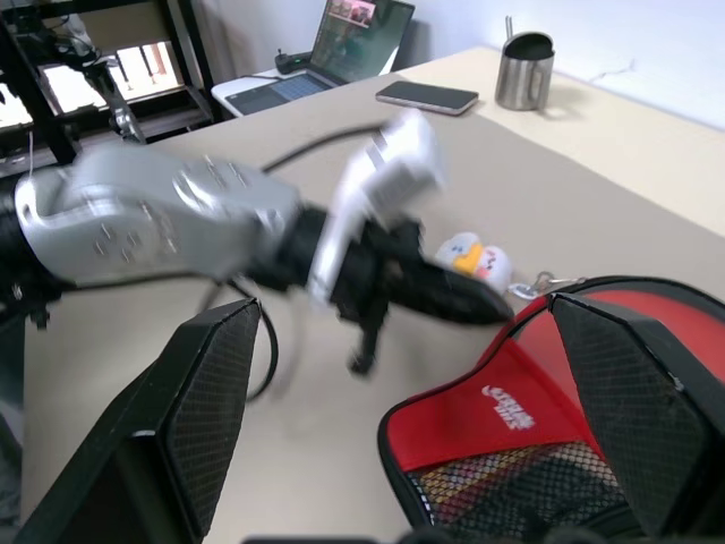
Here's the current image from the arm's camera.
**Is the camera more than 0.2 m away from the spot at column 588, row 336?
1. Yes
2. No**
2

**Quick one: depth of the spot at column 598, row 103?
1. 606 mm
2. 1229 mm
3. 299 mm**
1

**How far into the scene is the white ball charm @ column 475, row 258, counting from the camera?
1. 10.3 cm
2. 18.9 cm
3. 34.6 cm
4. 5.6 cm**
3

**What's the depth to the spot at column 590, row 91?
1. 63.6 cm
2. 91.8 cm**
1

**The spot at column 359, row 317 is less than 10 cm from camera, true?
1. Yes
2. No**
2

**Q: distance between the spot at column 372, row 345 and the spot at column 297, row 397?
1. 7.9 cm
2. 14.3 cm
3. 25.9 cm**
1

